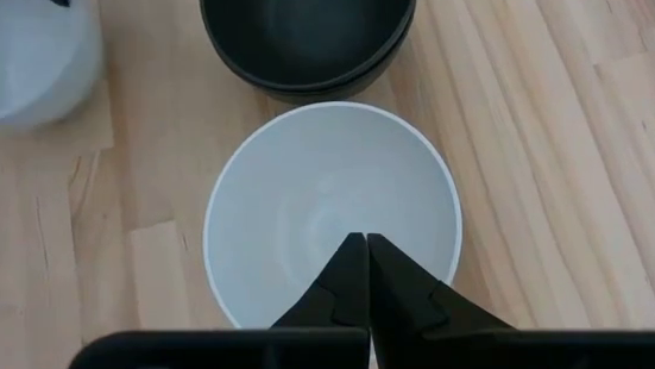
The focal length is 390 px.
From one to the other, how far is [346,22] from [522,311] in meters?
0.258

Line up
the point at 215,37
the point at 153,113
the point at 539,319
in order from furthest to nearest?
the point at 153,113 > the point at 539,319 > the point at 215,37

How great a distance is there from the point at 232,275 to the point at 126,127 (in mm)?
196

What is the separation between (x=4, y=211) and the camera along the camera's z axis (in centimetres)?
33.9

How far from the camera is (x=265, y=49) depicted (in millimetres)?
293

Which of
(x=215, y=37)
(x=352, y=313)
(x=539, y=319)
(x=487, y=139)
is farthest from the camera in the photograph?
(x=487, y=139)

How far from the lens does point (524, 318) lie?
27.9 cm

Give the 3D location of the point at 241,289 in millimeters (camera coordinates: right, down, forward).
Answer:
(-51, 63, 232)

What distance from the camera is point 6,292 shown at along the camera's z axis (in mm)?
324

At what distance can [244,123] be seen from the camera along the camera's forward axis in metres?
0.334

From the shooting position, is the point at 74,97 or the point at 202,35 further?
the point at 202,35

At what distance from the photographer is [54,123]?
352 mm

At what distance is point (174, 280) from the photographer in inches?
12.25

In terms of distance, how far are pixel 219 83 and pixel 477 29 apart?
233mm

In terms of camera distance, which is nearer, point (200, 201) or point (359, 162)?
point (359, 162)

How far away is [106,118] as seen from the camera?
348 mm

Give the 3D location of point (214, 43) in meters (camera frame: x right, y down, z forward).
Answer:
(-0.073, -0.091, 0.247)

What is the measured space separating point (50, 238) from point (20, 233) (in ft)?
0.093

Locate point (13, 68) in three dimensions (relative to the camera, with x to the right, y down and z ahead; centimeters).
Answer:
(-27.7, -10.2, 34.0)

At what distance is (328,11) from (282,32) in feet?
0.135

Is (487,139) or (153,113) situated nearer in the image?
(487,139)

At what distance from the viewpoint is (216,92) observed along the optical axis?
13.48 inches

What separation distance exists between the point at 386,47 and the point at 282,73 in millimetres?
88
